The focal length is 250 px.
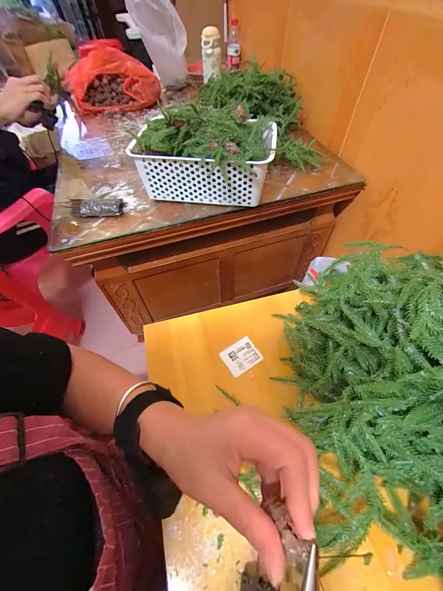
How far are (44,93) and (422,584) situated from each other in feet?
3.32

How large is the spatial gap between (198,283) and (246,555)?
0.64 meters

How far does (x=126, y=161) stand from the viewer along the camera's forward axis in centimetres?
73.8

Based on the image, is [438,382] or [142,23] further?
[142,23]

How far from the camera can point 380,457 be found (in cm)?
28.0

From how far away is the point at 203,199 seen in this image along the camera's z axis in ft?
1.93

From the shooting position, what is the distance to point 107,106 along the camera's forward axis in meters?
1.00

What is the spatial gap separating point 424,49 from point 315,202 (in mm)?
320

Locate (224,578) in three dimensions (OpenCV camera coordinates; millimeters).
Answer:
(3, 305, 267)

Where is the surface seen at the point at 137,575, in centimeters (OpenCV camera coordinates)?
(-10.3, 34.4, 30.4)

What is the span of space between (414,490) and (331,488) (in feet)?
0.34

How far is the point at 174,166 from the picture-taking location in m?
0.53

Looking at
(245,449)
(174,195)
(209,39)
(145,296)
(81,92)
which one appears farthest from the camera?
(209,39)

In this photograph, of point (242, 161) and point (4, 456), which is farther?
point (242, 161)

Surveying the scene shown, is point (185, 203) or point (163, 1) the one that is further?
point (163, 1)

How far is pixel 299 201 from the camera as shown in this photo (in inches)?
25.31

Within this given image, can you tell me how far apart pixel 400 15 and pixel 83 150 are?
0.87m

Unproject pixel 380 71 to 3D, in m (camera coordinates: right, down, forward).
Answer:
(0.357, -0.502, 0.555)

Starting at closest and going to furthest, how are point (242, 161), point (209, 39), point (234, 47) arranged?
point (242, 161)
point (209, 39)
point (234, 47)

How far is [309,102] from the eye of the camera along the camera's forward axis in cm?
121.7

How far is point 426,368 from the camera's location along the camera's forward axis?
253 mm

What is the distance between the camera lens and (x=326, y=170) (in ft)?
2.26

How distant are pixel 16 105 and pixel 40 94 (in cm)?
7.5
